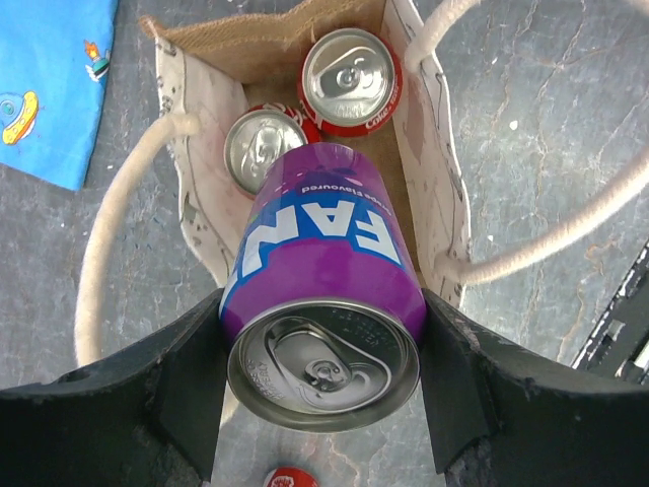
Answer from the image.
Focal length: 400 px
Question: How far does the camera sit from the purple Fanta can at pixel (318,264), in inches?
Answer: About 4.1 inches.

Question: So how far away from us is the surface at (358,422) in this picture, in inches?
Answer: About 4.9 inches.

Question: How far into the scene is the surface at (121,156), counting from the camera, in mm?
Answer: About 367 millimetres.

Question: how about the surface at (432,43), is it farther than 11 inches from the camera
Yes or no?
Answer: No.

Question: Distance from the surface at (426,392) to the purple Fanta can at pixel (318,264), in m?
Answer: About 0.057 metres.

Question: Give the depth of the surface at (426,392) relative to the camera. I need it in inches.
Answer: About 4.9 inches.

